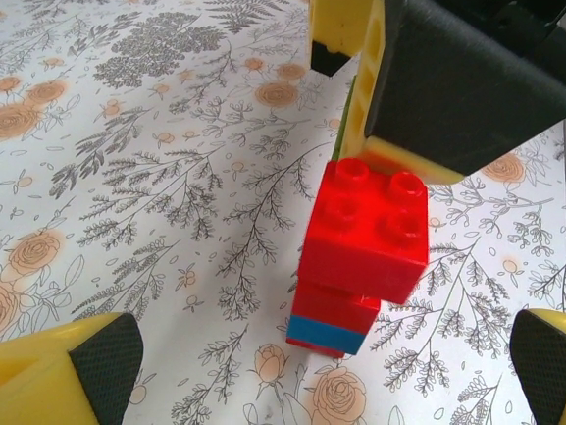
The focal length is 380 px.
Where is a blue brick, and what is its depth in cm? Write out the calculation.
Position in the image: (315, 332)
Opposite edges: (288, 325), (360, 344)
Apparent span = sqrt((360 - 288)**2 + (344 - 325)**2) = 74 px
Actual span ~ 2.9 cm
Depth = focal length * actual span / apparent span = 380 * 2.9 / 74 = 14.9 cm
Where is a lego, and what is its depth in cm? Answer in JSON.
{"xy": [365, 247], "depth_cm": 9.5}
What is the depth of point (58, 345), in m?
0.07
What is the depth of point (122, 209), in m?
0.26
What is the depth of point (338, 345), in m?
0.15
